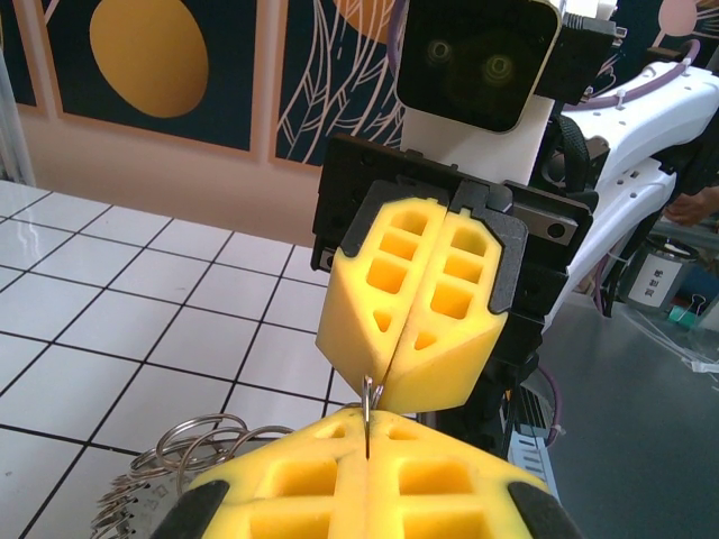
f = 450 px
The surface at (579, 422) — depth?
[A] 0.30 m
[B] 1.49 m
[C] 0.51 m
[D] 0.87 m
[C] 0.51 m
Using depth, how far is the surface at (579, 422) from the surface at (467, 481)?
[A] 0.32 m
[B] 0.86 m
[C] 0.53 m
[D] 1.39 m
[C] 0.53 m
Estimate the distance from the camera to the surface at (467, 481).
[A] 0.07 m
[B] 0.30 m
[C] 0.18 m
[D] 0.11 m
[A] 0.07 m
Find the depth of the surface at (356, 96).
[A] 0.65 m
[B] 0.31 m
[A] 0.65 m
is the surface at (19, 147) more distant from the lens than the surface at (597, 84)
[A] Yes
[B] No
[A] Yes
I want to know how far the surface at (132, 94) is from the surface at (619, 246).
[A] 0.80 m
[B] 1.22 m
[A] 0.80 m
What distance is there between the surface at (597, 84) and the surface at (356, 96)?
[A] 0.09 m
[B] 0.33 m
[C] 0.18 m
[B] 0.33 m
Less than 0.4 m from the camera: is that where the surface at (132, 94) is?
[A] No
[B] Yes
[A] No
